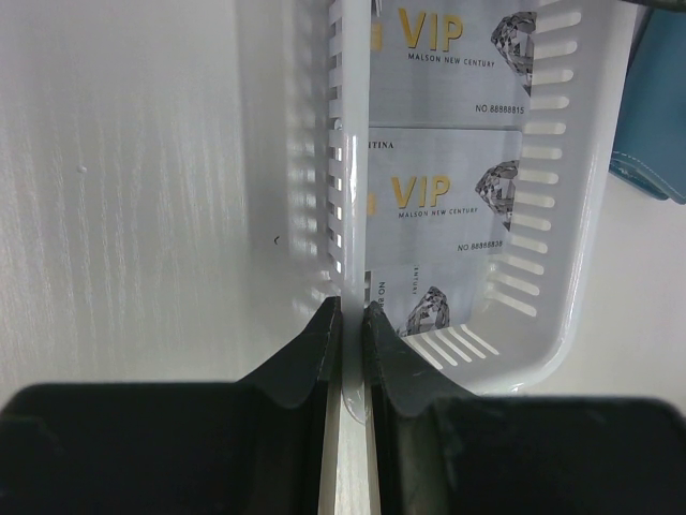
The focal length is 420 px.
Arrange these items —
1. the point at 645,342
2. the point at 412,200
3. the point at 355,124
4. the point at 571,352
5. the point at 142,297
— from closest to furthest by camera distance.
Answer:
the point at 355,124
the point at 142,297
the point at 412,200
the point at 571,352
the point at 645,342

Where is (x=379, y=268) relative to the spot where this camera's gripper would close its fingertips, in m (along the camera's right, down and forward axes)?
(0.012, -0.015, 0.017)

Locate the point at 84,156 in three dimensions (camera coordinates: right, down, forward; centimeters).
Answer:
(-7.7, -3.0, 12.0)

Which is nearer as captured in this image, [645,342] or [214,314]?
[214,314]

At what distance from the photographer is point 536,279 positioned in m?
0.181

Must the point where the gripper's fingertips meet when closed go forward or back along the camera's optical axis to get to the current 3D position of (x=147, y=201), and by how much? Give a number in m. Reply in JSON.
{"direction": "back", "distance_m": 0.019}

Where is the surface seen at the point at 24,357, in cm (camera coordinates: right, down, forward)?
(-9.9, 3.0, 12.6)

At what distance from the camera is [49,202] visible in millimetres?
119

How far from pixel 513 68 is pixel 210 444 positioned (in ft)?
0.573

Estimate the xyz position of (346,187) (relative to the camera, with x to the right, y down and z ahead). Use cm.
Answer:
(0.0, -2.0, 11.9)

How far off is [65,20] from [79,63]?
1.0 cm

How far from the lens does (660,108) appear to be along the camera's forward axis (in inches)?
7.94

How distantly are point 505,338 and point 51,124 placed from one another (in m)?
0.181

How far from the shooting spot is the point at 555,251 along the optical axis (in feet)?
0.568

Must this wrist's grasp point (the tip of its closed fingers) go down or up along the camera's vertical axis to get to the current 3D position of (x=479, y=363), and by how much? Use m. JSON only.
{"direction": "down", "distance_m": 0.025}

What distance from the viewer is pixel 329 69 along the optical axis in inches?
5.66

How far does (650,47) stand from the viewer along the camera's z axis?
19.6 centimetres

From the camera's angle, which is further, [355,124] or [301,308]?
[301,308]

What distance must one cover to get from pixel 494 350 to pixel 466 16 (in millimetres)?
132

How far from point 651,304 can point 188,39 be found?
308 millimetres

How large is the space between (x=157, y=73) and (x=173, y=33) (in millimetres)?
12

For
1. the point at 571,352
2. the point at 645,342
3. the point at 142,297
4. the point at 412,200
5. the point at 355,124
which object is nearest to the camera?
the point at 355,124

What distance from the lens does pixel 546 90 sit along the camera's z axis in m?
0.164

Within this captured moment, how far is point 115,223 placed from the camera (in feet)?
0.420

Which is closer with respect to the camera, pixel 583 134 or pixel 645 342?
pixel 583 134

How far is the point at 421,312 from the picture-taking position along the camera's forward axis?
0.183m

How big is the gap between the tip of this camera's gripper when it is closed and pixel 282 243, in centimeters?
3.5
